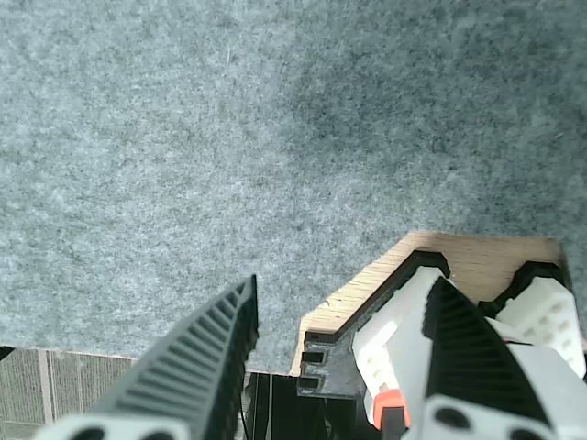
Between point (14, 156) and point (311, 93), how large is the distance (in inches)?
4.84

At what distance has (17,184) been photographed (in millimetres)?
174

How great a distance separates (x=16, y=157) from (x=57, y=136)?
0.067 feet

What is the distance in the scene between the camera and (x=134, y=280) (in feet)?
0.637

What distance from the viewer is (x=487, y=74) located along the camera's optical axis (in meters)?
0.158

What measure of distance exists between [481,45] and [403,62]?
1.13 inches

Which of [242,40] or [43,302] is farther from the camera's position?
[43,302]

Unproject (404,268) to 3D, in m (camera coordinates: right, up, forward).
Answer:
(0.053, -0.022, 0.195)

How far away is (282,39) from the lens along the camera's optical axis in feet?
0.503

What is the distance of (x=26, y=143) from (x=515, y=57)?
0.193 meters

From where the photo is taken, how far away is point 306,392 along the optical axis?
0.729 ft

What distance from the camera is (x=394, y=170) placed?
17.1cm

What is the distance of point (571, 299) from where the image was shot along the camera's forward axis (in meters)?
0.185

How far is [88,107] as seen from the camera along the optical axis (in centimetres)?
16.2

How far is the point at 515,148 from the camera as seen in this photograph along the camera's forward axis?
169 mm

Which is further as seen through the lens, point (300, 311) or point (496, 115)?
point (300, 311)

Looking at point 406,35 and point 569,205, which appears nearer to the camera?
point 406,35

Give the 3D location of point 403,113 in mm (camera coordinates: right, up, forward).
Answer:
(44, 42, 163)

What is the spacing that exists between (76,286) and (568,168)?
224 millimetres

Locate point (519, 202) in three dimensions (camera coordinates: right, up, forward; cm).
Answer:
(9.7, 0.8, 17.8)

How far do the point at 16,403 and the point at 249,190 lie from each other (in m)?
1.293
